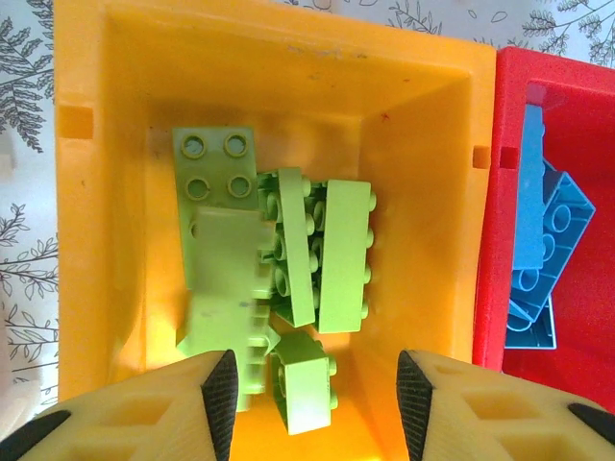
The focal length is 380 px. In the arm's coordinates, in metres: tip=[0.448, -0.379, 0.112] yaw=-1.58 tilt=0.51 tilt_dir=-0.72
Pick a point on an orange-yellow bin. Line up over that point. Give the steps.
Orange-yellow bin: pixel (287, 76)
Spot straight below the gripper: (270, 314)
Error right in the picture ≈ 0.003 m
Error up in the picture ≈ 0.082 m
Picture right, in the arm's axes = (cos(yaw), sin(yaw)) = (cos(-1.58), sin(-1.58)) = (-0.009, -1.000)
Picture up, in the arm's axes = (-sin(yaw), cos(yaw)) = (1.000, -0.009)
Move = error right · picture right + error up · picture up = 0.003 · (-0.009, -1.000) + 0.082 · (1.000, -0.009) = (0.082, -0.004) m
New position = tip + move = (0.448, -0.379) + (0.082, -0.004) = (0.530, -0.383) m
Length of the move = √(0.082² + (-0.004)²) = 0.082 m
Lined up already (within 0.02 m)? 0.082 ≥ 0.02, so no
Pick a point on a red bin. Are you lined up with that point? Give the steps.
Red bin: pixel (488, 240)
Spot straight below the gripper: (270, 314)
Error right in the picture ≈ 0.063 m
Error up in the picture ≈ 0.029 m
Picture right, in the arm's axes = (cos(yaw), sin(yaw)) = (cos(-1.58), sin(-1.58)) = (-0.009, -1.000)
Picture up, in the arm's axes = (-sin(yaw), cos(yaw)) = (1.000, -0.009)
Move = error right · picture right + error up · picture up = 0.063 · (-0.009, -1.000) + 0.029 · (1.000, -0.009) = (0.028, -0.063) m
New position = tip + move = (0.448, -0.379) + (0.028, -0.063) = (0.476, -0.442) m
Length of the move = √(0.028² + (-0.063)²) = 0.069 m
Lined up (within 0.02 m)? 0.069 ≥ 0.02, so no
